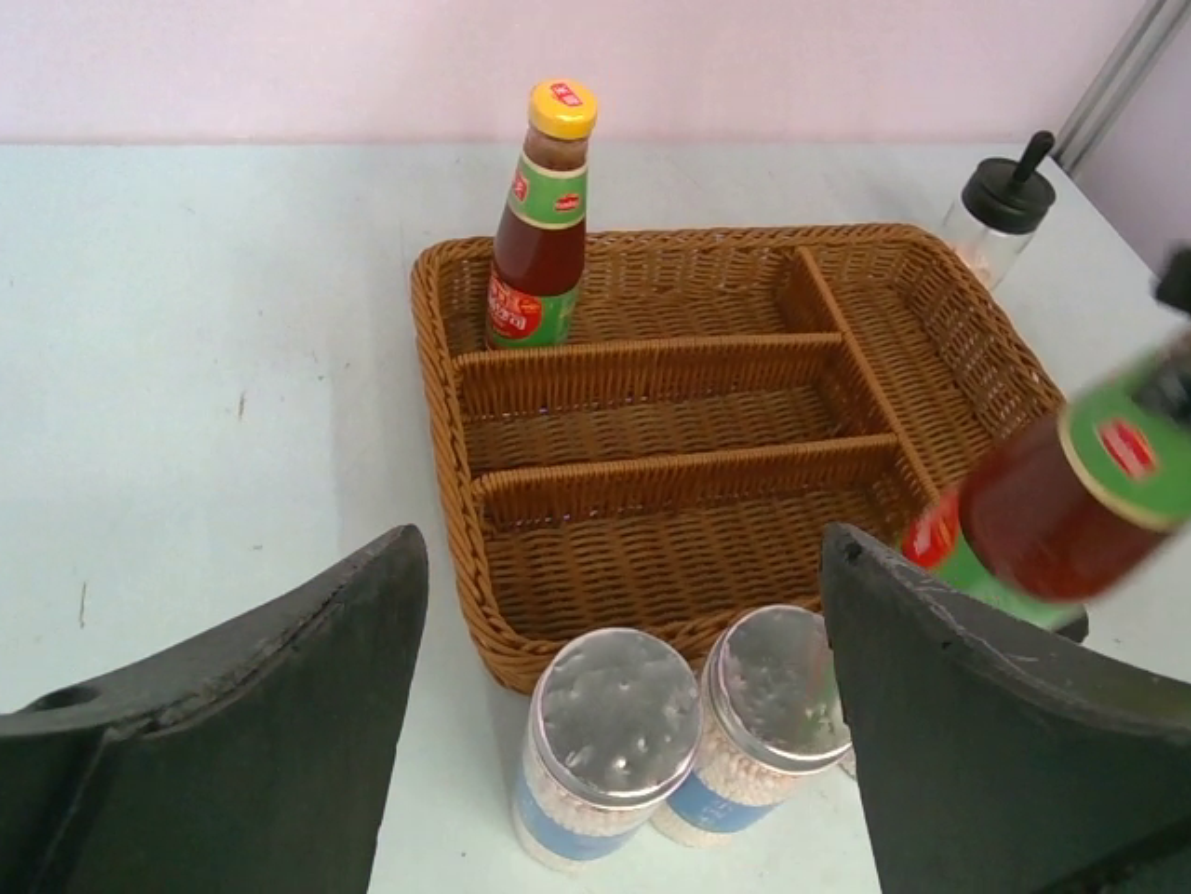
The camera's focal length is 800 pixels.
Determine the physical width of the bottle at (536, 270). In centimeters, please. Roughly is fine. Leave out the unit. 4
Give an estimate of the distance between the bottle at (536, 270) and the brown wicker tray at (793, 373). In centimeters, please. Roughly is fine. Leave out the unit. 20
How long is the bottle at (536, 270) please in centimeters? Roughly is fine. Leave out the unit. 15
